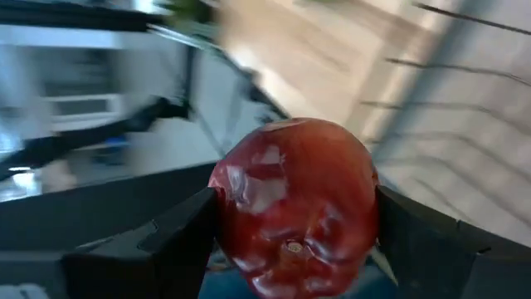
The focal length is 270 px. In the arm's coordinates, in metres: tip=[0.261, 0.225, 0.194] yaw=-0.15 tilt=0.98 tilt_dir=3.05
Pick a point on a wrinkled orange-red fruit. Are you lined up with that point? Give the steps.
Wrinkled orange-red fruit: pixel (294, 178)
Where the gripper would land, going straight down: (292, 196)
Error right in the image ≈ 0.013 m
Error up in the image ≈ 0.017 m
Image right, in the arm's axes = (cos(yaw), sin(yaw)) = (cos(-0.15), sin(-0.15)) = (0.989, -0.149)
Image up, in the arm's axes = (-sin(yaw), cos(yaw)) = (0.149, 0.989)
Move = error right × image right + error up × image up = 0.013 × (0.989, -0.149) + 0.017 × (0.149, 0.989) = (0.015, 0.015) m
New position = tip + move = (0.261, 0.225) + (0.015, 0.015) = (0.276, 0.240) m
Length of the move = √(0.015² + 0.015²) = 0.021 m
Lined up (within 0.02 m)? 0.021 ≥ 0.02, so no
